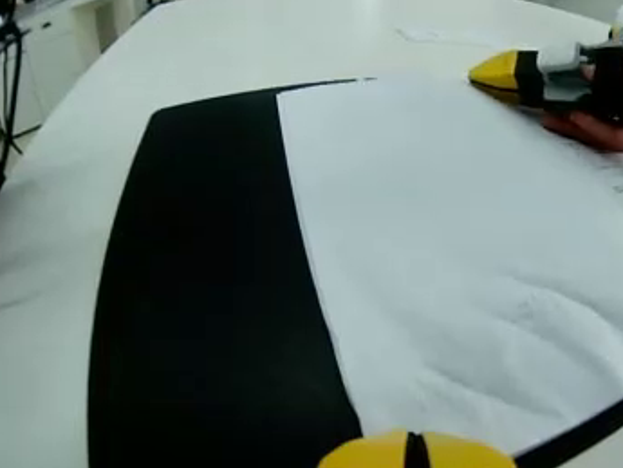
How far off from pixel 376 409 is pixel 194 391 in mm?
70

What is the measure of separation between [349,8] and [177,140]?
0.467 metres

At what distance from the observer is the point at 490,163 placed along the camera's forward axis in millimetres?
217

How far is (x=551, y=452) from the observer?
10.1 cm

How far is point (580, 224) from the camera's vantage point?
17.2 centimetres

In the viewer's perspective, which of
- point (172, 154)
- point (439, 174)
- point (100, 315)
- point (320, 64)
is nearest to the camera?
point (100, 315)

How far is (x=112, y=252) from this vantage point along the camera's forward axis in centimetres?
19.0

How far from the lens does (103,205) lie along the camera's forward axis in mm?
221

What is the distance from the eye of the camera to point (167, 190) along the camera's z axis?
22.3 centimetres

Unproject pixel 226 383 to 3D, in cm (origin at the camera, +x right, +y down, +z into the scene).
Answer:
(-3.5, 5.5, 13.6)

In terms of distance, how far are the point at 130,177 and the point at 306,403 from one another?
191 mm

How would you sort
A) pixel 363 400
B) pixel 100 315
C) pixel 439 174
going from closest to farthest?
pixel 363 400 < pixel 100 315 < pixel 439 174

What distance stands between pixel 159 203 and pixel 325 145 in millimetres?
110

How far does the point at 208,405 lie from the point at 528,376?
0.123 m

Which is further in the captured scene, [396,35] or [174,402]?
[396,35]

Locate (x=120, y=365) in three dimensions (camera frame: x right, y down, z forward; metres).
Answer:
(-0.086, 0.053, 0.143)

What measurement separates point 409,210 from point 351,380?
0.318 ft

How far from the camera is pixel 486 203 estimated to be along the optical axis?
0.191m

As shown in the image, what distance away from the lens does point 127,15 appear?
8.986ft

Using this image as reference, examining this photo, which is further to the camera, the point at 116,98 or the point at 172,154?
the point at 116,98

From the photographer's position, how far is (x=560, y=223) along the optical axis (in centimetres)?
17.5

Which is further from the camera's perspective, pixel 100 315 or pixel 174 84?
pixel 174 84

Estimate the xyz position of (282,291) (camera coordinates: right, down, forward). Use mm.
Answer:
(-13, 25, 164)
